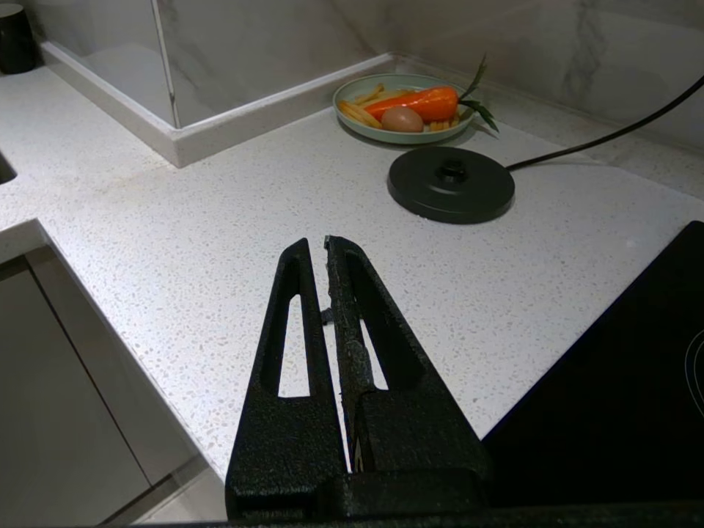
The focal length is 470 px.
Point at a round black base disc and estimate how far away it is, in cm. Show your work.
Pixel: (452, 185)
Endpoints: (389, 174), (514, 195)
Span in pixels = √((514 - 389)² + (195 - 174)²) = 127 px
Actual span ≈ 13.8 cm
Depth = focal length × actual span / span in pixels = 470 × 13.8 / 127 = 51.1 cm
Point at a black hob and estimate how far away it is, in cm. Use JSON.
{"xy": [628, 430], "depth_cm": 33.0}
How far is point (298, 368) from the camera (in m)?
0.380
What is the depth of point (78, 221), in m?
0.531
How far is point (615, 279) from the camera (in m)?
0.444
